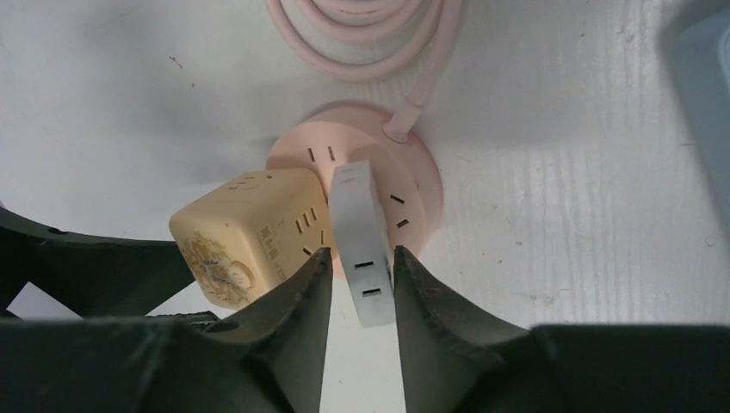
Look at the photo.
> If the round pink socket should be pushed toward the cream cube adapter, do the fingers go on its right or left side in the camera image?
Right.
> Suppose a grasp at the current spot misses the cream cube adapter. Seen from the camera, which side of the empty grasp is the cream cube adapter on, right or left?
Left.
